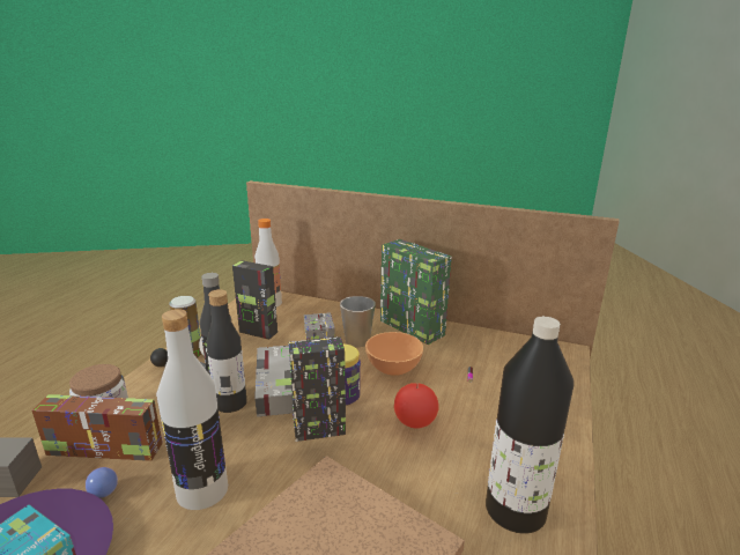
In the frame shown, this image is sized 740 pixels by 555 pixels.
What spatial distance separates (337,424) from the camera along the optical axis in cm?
87.9

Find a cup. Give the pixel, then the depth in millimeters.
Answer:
[357,320], 1124 millimeters

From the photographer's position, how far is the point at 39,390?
2403 mm

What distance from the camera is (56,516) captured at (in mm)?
720

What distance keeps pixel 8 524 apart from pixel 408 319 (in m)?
0.851

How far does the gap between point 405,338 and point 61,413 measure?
0.649m

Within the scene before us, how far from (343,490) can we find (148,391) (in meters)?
0.479

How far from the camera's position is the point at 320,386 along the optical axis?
0.841 metres

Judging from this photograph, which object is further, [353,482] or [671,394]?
[671,394]

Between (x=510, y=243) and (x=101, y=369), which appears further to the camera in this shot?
(x=510, y=243)

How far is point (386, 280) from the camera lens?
3.991ft

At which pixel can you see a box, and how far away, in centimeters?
(414, 289), 115.6 centimeters

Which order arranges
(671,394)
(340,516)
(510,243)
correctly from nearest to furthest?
(340,516) → (510,243) → (671,394)

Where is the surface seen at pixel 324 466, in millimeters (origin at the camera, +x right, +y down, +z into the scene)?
(-71, 295, 796)

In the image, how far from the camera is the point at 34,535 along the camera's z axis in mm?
463

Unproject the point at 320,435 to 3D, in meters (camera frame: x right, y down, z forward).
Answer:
(-0.085, 0.273, 0.881)

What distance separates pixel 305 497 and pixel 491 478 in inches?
10.58

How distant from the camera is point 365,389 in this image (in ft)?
3.334

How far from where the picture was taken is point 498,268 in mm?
1214

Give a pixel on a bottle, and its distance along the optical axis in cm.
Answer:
(530,431), 64.3 cm
